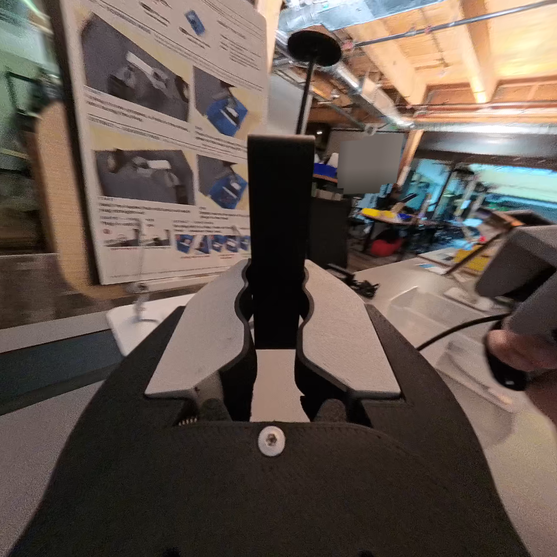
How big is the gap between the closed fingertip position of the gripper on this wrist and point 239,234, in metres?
0.307

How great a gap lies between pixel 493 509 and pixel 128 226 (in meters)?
0.378

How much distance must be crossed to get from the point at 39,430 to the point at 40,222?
285.7cm

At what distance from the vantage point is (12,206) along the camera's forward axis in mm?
2355

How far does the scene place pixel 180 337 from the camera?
3.11 inches

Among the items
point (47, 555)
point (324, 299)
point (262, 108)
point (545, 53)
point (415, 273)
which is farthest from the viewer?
point (545, 53)

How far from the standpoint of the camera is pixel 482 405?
1.470 feet

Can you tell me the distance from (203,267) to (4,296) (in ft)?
6.441

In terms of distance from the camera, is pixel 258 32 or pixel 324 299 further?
pixel 258 32

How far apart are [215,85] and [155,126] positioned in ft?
0.416

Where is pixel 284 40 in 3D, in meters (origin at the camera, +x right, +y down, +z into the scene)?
(0.070, -2.955, 2.898)

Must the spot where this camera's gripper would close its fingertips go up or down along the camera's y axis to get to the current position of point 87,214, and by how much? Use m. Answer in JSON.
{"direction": "up", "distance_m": 0.068}

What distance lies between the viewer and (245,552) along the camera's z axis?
3.7cm

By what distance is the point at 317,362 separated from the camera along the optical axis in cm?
7.1

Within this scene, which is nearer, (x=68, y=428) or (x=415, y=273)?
(x=68, y=428)

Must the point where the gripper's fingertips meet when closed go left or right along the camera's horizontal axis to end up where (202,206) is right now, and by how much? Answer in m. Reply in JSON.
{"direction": "left", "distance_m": 0.123}

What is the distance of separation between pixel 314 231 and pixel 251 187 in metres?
1.036

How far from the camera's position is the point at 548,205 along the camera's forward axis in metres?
4.863

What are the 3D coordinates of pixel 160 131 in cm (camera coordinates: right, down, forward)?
(-16.4, -20.4, 32.5)

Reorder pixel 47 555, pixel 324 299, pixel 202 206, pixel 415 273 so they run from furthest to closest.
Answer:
pixel 415 273 > pixel 202 206 > pixel 324 299 > pixel 47 555

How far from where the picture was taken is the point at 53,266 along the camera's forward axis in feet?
6.271

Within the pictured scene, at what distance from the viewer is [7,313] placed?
1363 millimetres

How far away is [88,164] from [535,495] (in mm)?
711

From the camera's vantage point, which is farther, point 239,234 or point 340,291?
point 239,234

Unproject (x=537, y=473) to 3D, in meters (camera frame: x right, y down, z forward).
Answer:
(0.379, 0.286, 0.342)

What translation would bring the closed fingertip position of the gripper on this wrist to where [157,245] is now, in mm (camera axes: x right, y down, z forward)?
(-174, -38, 193)

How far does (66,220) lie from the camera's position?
271mm
